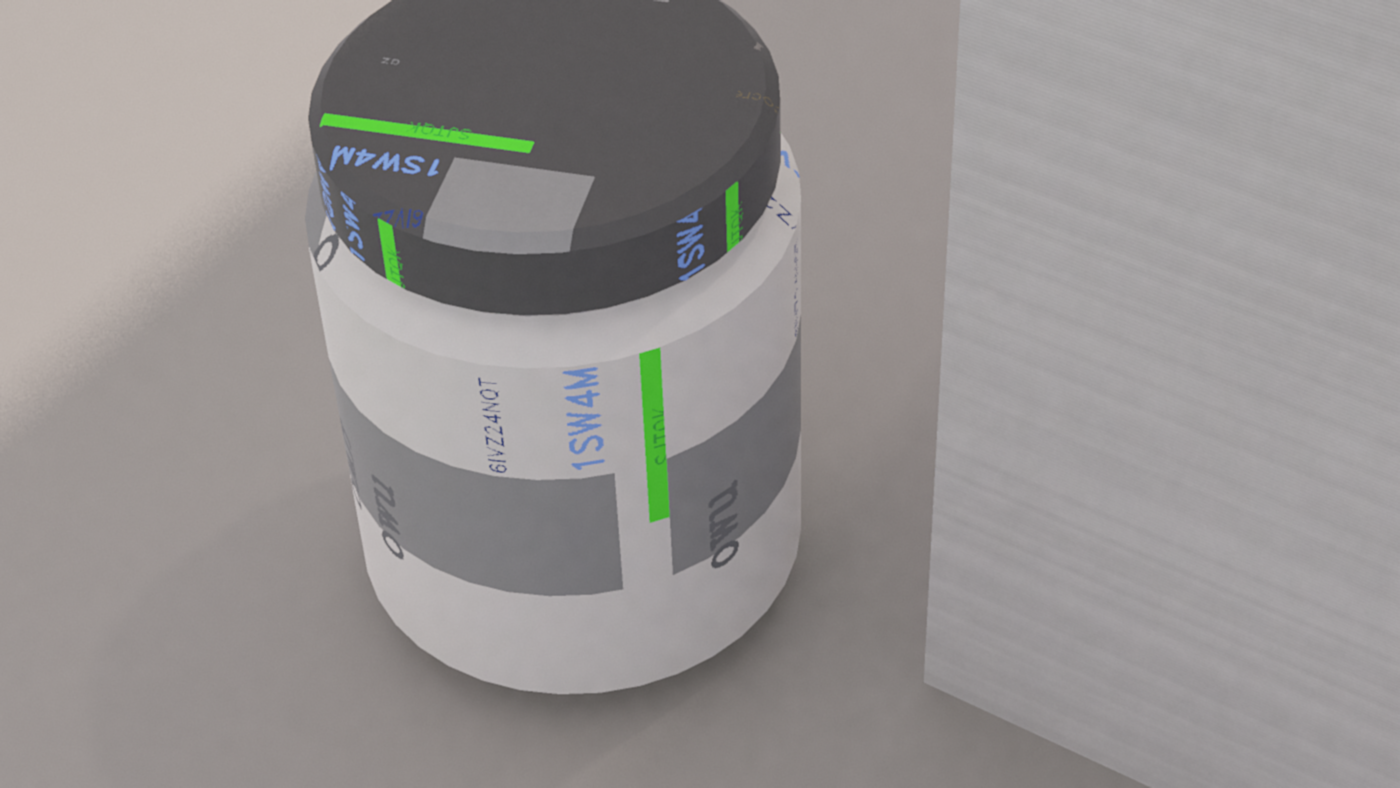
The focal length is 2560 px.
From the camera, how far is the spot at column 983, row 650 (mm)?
About 387 mm.

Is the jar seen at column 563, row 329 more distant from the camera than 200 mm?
Yes.

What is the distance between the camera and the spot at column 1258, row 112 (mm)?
About 294 mm.

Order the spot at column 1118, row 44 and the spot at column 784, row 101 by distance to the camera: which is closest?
The spot at column 1118, row 44.

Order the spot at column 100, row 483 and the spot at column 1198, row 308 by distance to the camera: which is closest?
The spot at column 1198, row 308.

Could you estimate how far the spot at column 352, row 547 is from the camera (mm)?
About 424 mm.

